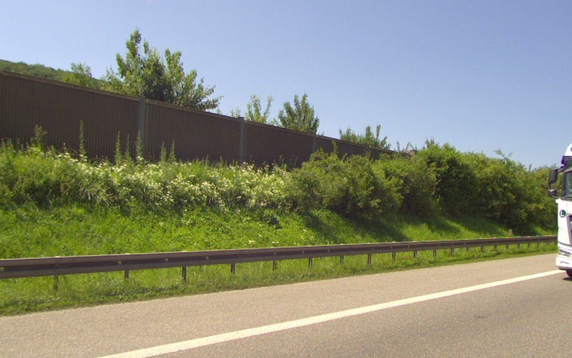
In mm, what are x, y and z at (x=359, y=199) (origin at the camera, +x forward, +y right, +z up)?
(20462, 3076, -832)

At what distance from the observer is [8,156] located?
38.9 ft

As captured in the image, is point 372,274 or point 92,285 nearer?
point 92,285

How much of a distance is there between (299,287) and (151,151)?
980 centimetres

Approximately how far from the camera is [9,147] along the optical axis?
12471 millimetres

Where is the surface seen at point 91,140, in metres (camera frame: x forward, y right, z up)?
(15.84, -6.61, 1.29)

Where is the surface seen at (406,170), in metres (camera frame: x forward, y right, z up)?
(24.42, 5.94, 0.35)

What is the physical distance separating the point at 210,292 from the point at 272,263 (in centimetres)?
283

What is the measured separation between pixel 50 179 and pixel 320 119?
18.9m

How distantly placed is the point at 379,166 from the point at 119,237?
13970 millimetres

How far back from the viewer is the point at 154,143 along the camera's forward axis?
1766cm

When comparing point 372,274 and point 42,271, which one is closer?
point 42,271

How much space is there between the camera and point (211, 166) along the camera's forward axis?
16934mm

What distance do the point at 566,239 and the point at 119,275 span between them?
1114 centimetres

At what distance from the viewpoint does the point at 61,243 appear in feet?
35.4

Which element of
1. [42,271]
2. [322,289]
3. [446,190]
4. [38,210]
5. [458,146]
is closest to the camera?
[42,271]

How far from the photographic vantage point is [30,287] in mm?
7515

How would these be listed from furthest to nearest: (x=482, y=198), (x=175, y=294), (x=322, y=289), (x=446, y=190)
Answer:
(x=482, y=198)
(x=446, y=190)
(x=322, y=289)
(x=175, y=294)

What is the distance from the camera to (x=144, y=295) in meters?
8.32

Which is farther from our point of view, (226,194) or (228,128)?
(228,128)

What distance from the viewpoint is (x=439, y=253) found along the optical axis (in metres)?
17.6

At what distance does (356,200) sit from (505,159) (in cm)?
1668

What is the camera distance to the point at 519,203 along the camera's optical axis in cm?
3168
